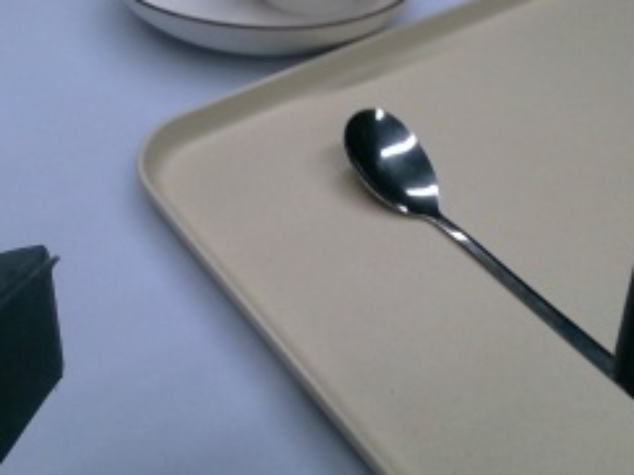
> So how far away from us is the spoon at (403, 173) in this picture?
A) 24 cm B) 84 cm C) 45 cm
A)
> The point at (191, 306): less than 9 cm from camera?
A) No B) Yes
A)
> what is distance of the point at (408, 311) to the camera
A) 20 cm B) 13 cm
A)
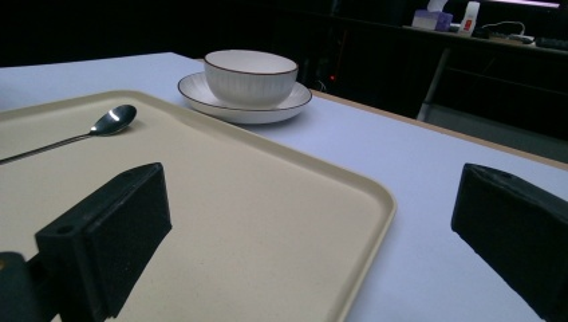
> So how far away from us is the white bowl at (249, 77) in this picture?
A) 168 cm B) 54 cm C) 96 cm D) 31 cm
D)
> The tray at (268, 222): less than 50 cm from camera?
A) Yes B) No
A)
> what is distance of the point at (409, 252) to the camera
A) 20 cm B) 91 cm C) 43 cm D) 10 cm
A)
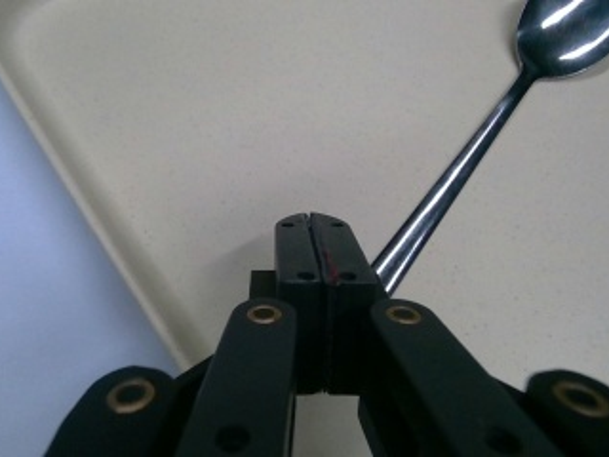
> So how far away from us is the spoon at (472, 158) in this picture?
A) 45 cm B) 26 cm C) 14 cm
C)
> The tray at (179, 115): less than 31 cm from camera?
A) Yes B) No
A)
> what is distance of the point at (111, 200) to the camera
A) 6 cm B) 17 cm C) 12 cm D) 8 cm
C)
